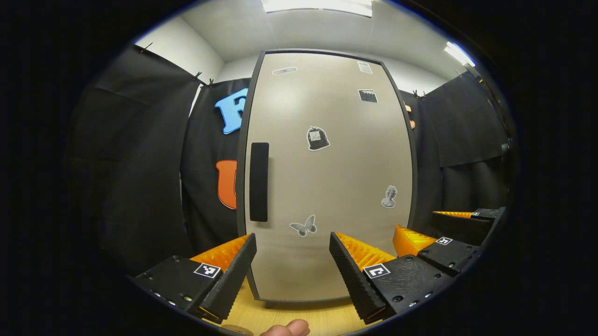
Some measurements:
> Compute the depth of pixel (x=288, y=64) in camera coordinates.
27.1 centimeters
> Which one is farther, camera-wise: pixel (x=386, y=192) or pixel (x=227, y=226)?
pixel (x=227, y=226)
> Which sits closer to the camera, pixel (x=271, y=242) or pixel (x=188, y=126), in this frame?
pixel (x=271, y=242)
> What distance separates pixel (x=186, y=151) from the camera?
70.1 centimeters
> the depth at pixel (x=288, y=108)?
25.9 centimeters
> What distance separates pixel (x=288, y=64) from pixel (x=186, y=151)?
78.5 centimeters
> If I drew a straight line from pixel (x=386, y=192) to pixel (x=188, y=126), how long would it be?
106.0 centimeters
